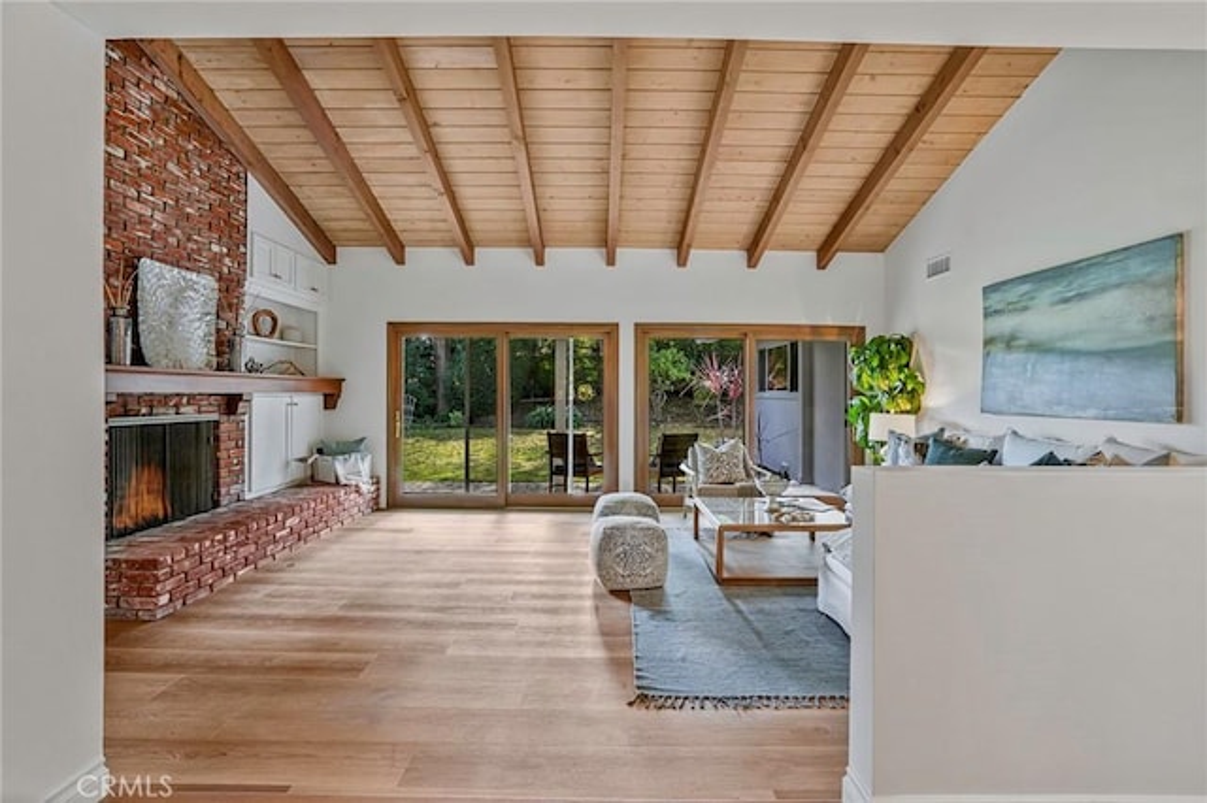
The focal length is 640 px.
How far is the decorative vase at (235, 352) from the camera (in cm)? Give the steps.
Endpoints: (235, 333), (235, 371)
Physical size ~ 30.9 cm
Size in the image = 371 - 333 = 38 px
Depth = focal length * physical size / size in the image = 640 * 30.9 / 38 = 520.4 cm
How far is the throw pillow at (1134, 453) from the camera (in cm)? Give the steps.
Endpoints: (1097, 449), (1170, 454)
Physical size ~ 36.6 cm
Size in the image = sqrt((1170 - 1097)**2 + (454 - 449)**2) = 73 px
Depth = focal length * physical size / size in the image = 640 * 36.6 / 73 = 320.9 cm
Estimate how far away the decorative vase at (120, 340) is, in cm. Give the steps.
Endpoints: (120, 307), (120, 366)
Physical size ~ 36.1 cm
Size in the image = 366 - 307 = 59 px
Depth = focal length * physical size / size in the image = 640 * 36.1 / 59 = 391.6 cm
